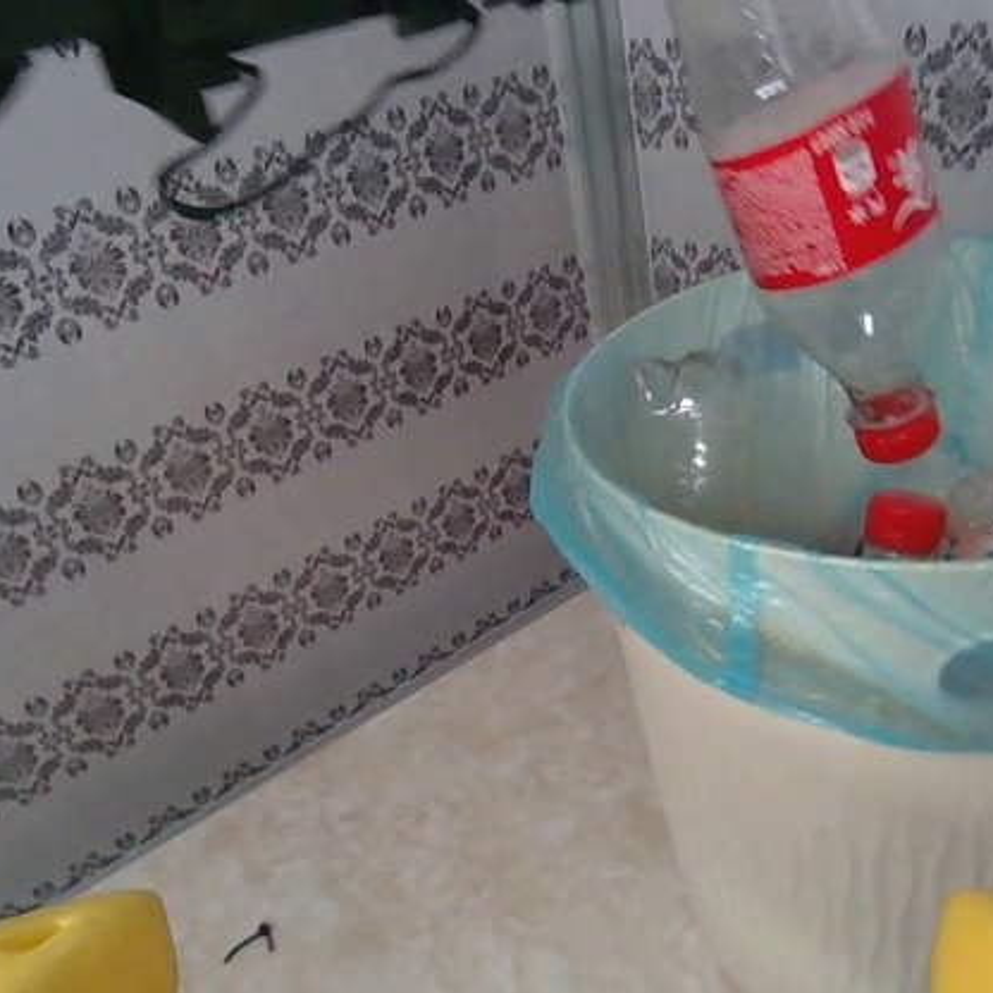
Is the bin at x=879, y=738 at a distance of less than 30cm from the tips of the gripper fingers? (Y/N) Y.
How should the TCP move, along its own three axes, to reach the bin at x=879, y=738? 10.0cm right / 9.3cm down / 16.6cm forward.
